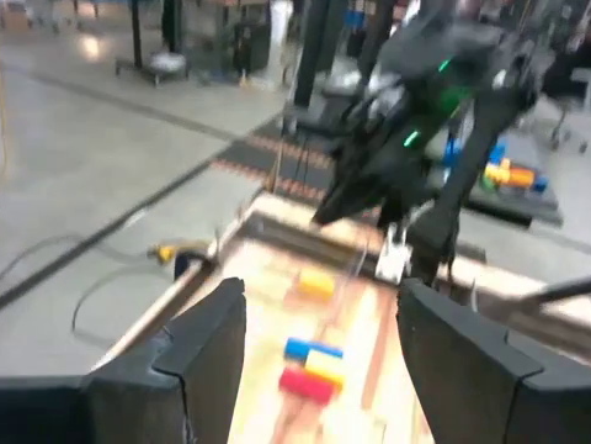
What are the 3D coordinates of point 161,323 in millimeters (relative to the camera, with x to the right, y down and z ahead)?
(-212, 161, 624)

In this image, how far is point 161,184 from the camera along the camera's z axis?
8.639 feet

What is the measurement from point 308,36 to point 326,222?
0.836m

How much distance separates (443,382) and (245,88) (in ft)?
16.277

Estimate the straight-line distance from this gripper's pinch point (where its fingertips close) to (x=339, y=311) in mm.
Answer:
627

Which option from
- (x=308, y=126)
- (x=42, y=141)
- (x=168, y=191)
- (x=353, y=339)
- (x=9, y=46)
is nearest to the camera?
(x=353, y=339)

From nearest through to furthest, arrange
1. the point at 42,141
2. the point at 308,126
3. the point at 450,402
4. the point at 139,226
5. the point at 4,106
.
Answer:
1. the point at 450,402
2. the point at 308,126
3. the point at 139,226
4. the point at 42,141
5. the point at 4,106

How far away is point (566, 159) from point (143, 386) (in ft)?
16.422

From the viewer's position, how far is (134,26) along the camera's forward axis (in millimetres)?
4493

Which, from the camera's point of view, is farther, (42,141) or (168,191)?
(42,141)

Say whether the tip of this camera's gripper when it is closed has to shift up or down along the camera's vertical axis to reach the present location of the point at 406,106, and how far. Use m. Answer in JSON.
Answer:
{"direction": "up", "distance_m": 0.145}

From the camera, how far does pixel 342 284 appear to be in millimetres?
771

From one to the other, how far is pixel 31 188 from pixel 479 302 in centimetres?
256.9

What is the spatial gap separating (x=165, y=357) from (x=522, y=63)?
63.3 centimetres

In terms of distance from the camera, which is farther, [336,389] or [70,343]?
[70,343]

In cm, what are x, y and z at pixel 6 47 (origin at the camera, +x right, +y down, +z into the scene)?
(-343.8, -207.5, 463.9)

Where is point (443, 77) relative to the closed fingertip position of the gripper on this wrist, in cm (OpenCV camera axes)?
(14.4, -16.8, 30.1)

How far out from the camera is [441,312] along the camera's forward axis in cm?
8.3

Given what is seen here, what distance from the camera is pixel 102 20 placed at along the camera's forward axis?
232.08 inches

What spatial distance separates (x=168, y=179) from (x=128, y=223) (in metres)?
0.564

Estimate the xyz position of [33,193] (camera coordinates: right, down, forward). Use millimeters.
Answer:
(-1575, -174, 2348)

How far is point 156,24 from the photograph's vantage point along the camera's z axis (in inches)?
201.89

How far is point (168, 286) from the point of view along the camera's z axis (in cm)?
186.7

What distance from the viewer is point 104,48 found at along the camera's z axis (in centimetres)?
512.3

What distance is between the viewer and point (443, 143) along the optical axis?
1073 millimetres

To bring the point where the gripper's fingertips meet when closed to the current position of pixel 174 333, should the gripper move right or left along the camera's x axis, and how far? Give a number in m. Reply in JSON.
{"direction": "left", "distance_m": 0.030}

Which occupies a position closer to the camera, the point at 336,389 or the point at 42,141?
the point at 336,389
